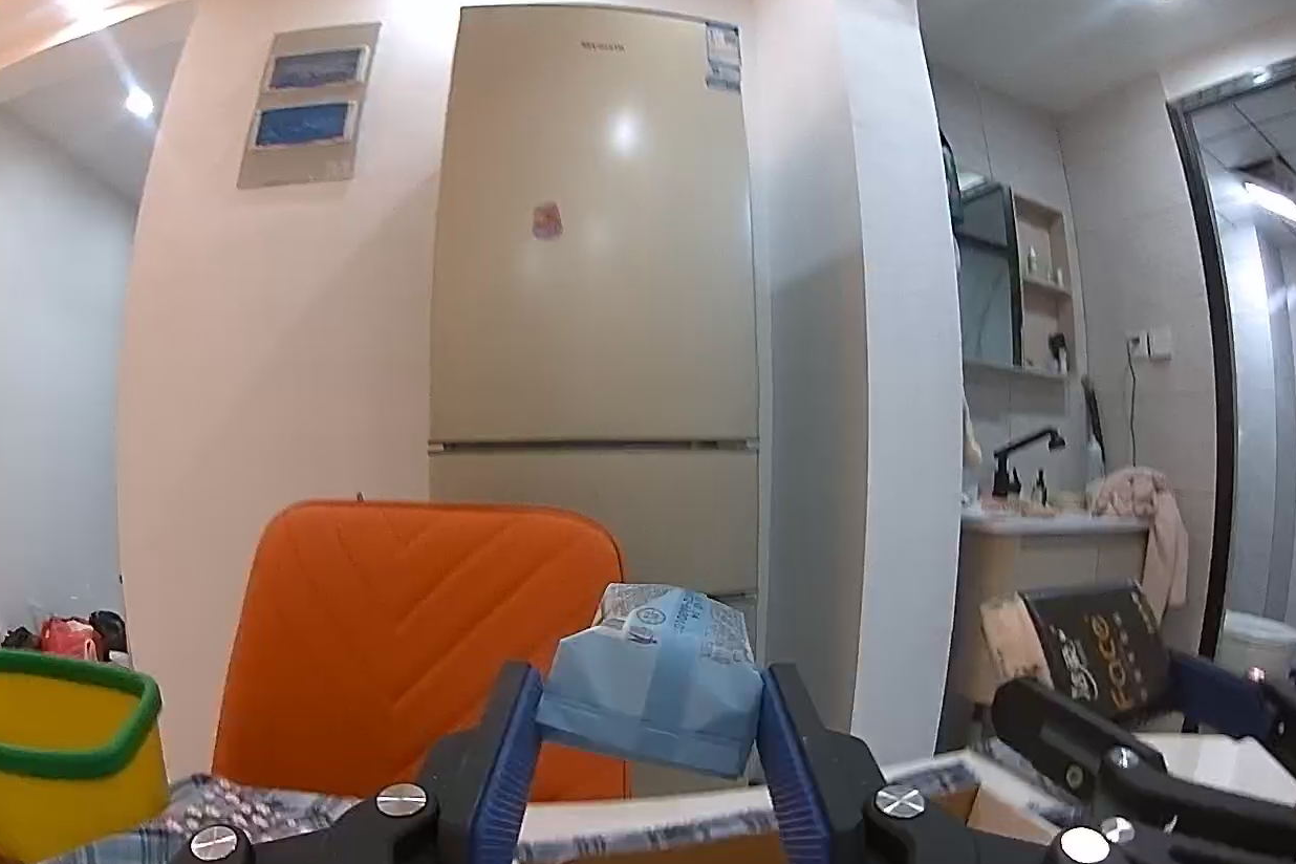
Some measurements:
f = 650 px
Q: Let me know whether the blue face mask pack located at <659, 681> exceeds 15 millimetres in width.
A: yes
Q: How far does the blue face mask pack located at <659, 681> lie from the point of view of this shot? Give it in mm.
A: I'd estimate 107 millimetres.
